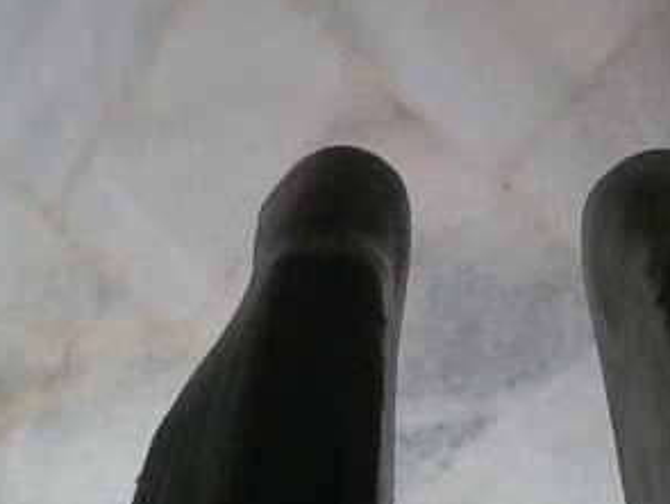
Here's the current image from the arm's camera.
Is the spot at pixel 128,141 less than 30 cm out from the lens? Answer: No.
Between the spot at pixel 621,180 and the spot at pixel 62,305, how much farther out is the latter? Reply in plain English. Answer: From the viewpoint, the spot at pixel 62,305 is farther than the spot at pixel 621,180 by approximately 61.7 cm.
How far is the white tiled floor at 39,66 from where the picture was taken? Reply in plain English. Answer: The white tiled floor at 39,66 is at a depth of 69.1 cm.
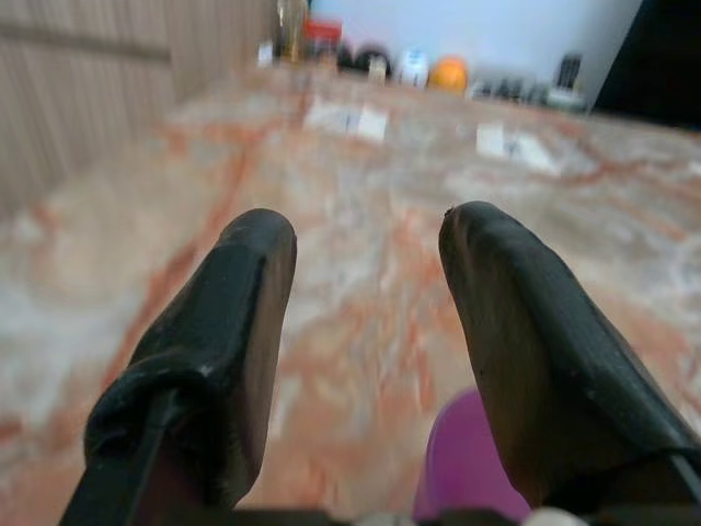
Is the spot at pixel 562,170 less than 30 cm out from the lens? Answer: No.
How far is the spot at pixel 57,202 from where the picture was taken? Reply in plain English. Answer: The spot at pixel 57,202 is at a depth of 35.8 cm.
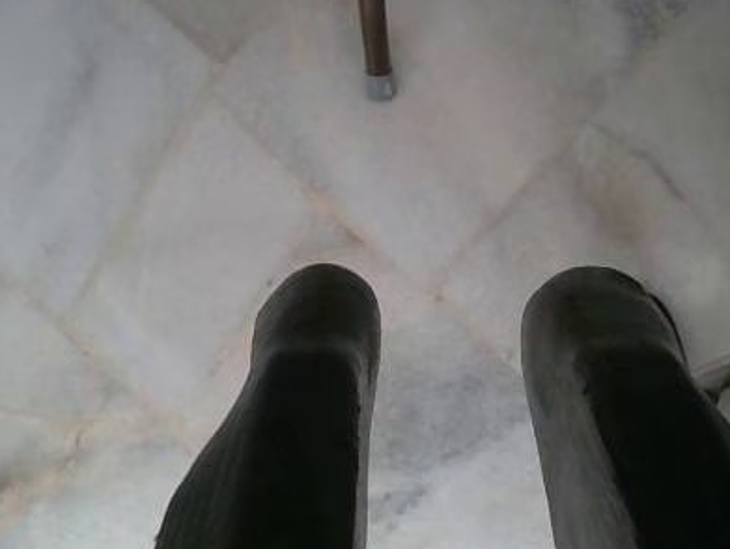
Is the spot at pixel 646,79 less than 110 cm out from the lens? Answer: Yes.
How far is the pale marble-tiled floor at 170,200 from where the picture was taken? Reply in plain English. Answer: The pale marble-tiled floor at 170,200 is at a depth of 66.2 cm.
